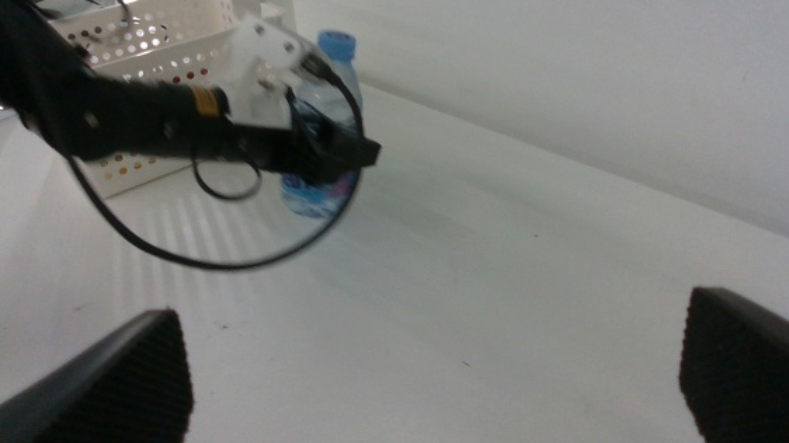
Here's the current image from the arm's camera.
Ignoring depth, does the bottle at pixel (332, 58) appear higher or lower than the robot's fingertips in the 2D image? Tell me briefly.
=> In the 2D image, the bottle at pixel (332, 58) appears higher than the robot's fingertips.
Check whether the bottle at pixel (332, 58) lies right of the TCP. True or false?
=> false
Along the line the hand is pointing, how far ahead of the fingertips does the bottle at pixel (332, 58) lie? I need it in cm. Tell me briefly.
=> 40.4 centimeters forward.
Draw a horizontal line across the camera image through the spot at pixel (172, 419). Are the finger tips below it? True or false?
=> False.
